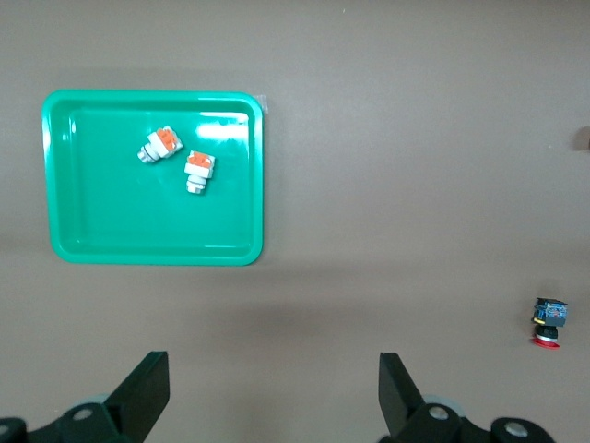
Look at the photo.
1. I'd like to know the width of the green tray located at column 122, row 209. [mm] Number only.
333
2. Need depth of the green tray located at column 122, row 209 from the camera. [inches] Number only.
22.7
